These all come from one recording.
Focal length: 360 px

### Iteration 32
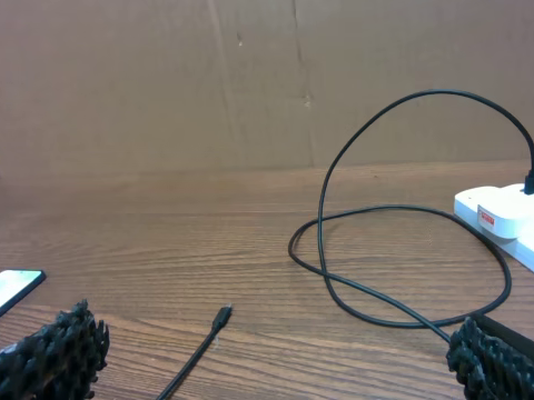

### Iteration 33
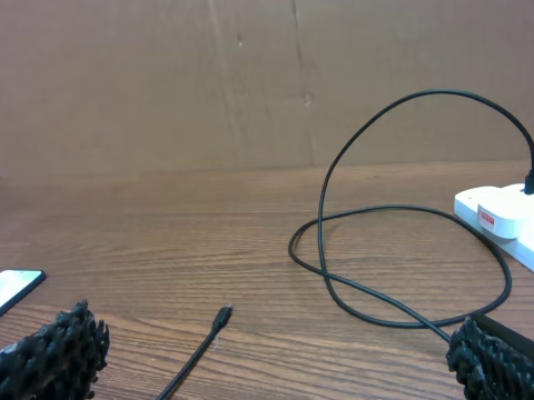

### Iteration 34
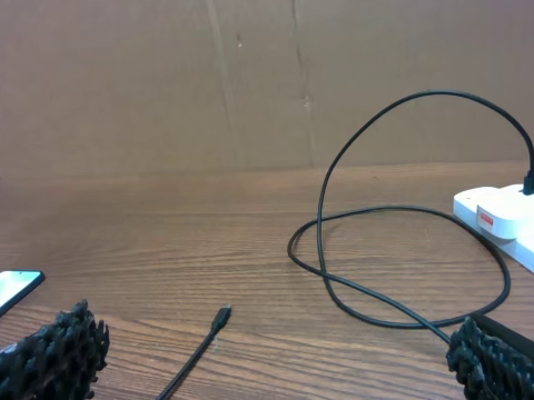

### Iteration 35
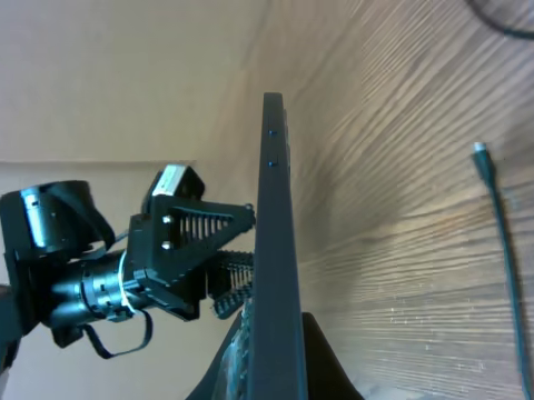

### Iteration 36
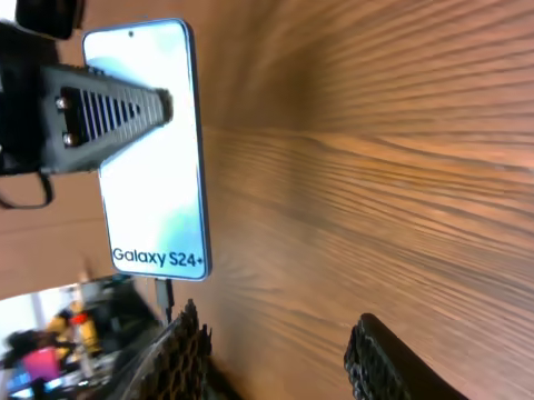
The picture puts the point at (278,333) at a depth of 15.4 inches.
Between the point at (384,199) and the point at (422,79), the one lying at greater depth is the point at (384,199).
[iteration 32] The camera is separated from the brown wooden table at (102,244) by 21.1 inches.
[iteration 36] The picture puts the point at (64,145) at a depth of 8.4 inches.
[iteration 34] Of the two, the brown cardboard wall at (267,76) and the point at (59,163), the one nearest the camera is the brown cardboard wall at (267,76).
